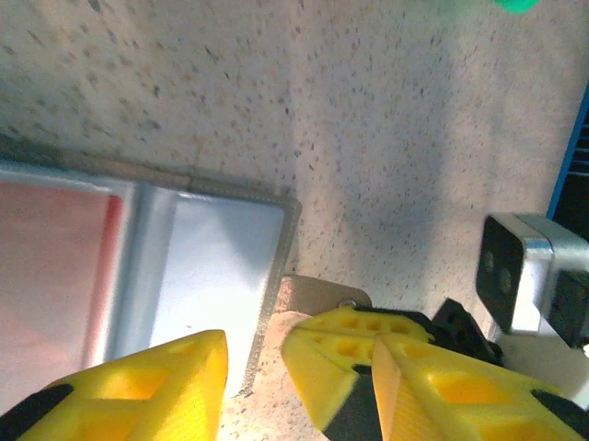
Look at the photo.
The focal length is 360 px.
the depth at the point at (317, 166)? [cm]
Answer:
18.6 cm, roughly.
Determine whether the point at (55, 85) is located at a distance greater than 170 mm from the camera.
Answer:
No
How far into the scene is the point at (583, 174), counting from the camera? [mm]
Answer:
Close to 543 mm.
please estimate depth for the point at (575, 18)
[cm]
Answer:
It's 38.5 cm away.
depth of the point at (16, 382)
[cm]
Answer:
Maybe 10.9 cm.
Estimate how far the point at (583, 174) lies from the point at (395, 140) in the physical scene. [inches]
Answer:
Just about 19.5 in.
